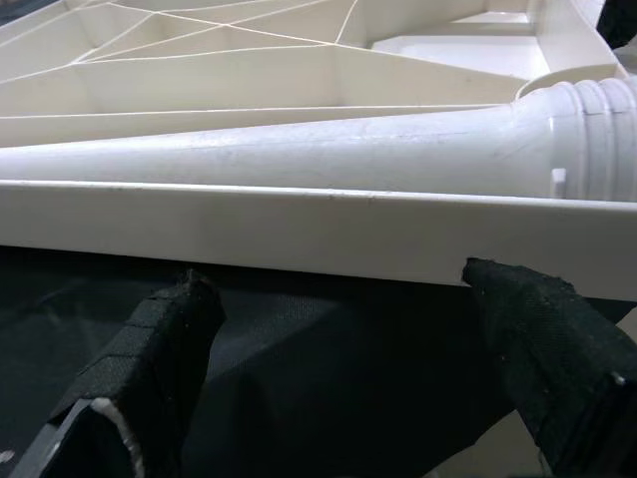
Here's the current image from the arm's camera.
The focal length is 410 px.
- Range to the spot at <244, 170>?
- 0.129 m
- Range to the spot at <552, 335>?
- 0.069 m
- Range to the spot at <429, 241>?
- 0.102 m
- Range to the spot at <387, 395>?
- 0.130 m
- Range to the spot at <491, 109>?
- 0.120 m
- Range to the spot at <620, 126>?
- 0.099 m
